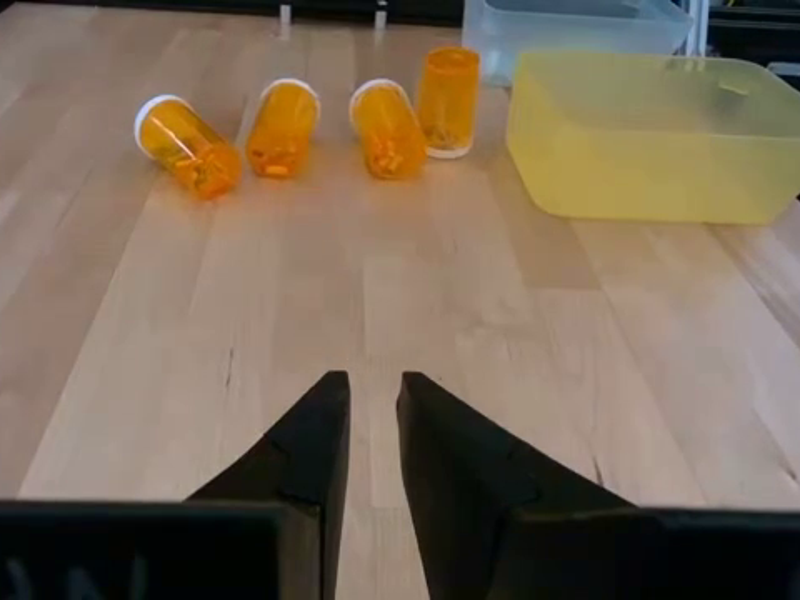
If this picture were projected onto a screen, which side would the orange bottle at pixel (179,140) be on for the audience in front: right or left?
Answer:
left
Suppose the yellow bin at pixel (657,139) gets flicked horizontally so it crosses the whole picture before leaving. Does it go left or right?
Answer:
left
